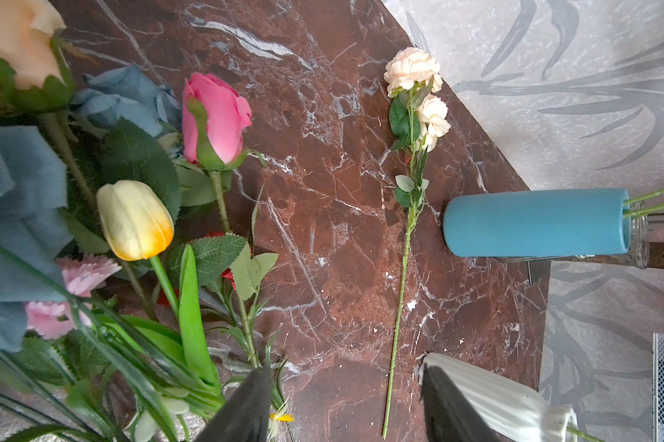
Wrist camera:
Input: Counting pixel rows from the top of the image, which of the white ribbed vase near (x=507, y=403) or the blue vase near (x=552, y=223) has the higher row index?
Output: The white ribbed vase.
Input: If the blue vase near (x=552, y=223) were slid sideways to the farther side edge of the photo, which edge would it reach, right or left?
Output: Left.
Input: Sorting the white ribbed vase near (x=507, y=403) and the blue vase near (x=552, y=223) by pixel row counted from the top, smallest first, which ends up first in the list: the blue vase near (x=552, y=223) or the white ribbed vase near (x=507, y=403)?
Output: The blue vase.
